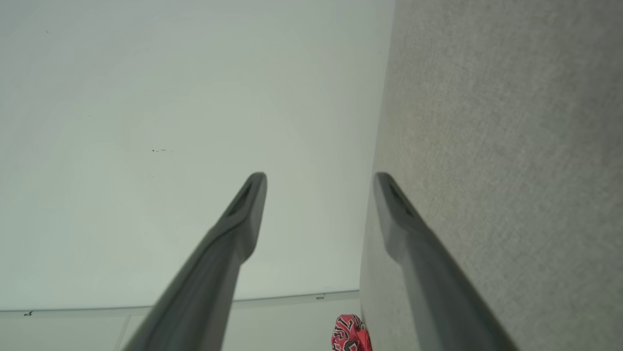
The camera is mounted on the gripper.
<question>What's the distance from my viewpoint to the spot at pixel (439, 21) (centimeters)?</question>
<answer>Approx. 21.0 cm</answer>
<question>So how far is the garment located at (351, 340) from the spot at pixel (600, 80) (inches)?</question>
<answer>Approx. 24.9 in</answer>
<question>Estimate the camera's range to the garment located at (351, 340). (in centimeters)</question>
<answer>Approx. 58.6 cm</answer>
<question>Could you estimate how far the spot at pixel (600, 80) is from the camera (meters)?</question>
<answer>Approx. 0.098 m</answer>
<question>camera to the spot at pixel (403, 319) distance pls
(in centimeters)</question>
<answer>Approx. 33.9 cm</answer>
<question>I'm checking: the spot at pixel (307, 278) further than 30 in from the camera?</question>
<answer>Yes</answer>
